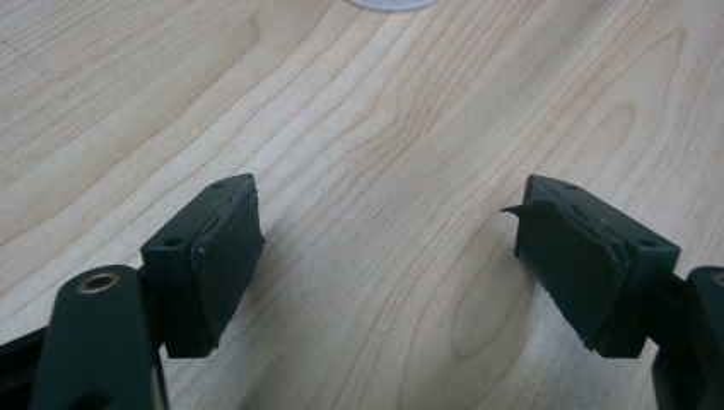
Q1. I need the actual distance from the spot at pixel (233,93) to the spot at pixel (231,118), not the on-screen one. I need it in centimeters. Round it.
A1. 1 centimeter

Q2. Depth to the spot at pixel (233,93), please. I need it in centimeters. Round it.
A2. 13 centimeters

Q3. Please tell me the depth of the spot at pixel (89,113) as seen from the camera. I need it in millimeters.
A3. 124 millimeters

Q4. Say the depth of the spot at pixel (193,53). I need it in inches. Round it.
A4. 5 inches

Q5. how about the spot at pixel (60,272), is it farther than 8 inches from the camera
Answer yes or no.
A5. no

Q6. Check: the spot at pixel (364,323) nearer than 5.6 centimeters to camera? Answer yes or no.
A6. no

